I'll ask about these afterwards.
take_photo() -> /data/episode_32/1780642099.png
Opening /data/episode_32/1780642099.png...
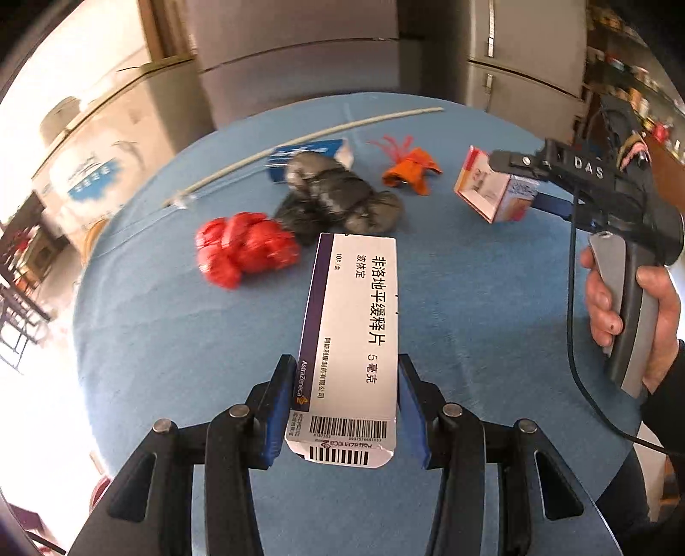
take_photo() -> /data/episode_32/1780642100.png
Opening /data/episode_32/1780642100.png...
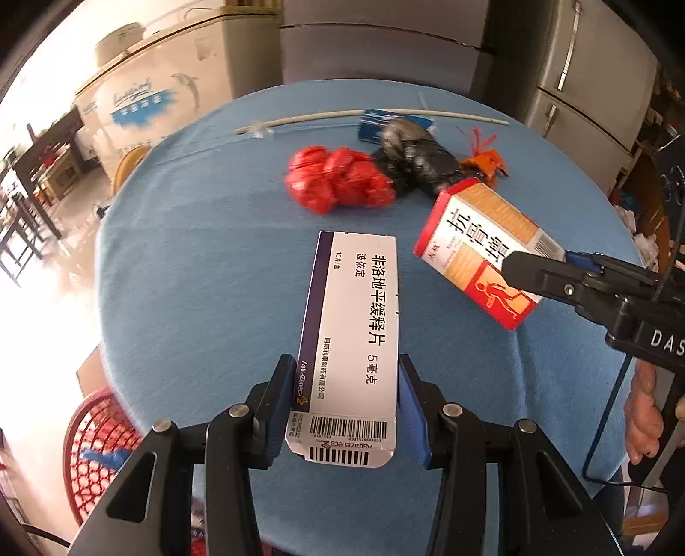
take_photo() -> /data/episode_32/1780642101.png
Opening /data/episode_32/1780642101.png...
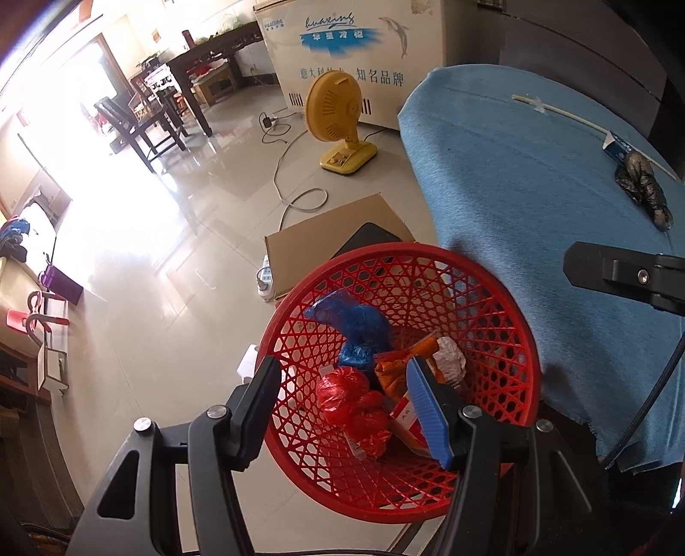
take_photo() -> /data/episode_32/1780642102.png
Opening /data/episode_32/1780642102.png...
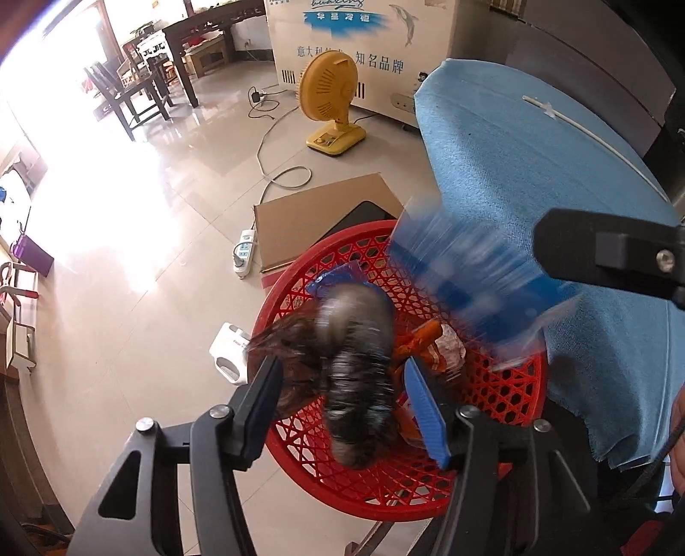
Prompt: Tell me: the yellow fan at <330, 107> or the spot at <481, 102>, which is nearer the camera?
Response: spot at <481, 102>

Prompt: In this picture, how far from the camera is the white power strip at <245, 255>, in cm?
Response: 80.9

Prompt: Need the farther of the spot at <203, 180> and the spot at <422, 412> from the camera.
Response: spot at <203, 180>

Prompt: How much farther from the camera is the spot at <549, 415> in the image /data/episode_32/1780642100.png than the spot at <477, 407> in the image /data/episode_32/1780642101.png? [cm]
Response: 5.4

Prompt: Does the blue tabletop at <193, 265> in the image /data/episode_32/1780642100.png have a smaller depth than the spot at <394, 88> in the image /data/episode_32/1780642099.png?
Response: Yes.

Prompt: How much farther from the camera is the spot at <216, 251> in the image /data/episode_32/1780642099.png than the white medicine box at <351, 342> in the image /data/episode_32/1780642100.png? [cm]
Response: 6.4

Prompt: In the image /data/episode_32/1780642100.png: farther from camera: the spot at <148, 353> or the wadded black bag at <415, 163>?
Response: wadded black bag at <415, 163>

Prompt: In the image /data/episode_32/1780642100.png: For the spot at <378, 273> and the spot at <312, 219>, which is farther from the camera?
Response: spot at <312, 219>

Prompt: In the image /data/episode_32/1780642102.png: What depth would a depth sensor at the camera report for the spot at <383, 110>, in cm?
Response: 99.6

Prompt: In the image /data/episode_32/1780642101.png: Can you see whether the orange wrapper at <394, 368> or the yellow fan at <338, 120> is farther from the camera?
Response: yellow fan

